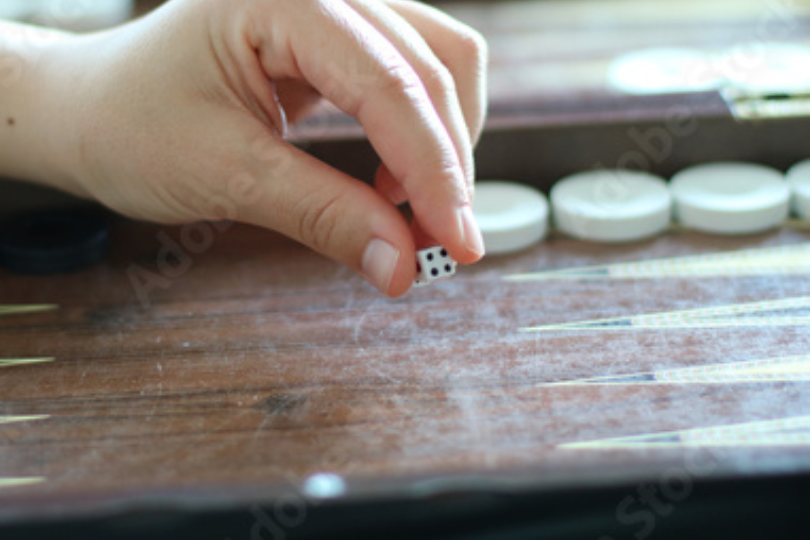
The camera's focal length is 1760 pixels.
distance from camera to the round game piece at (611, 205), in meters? It's about 0.443 meters away.
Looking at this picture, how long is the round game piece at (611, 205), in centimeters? 3.0 centimeters end to end.
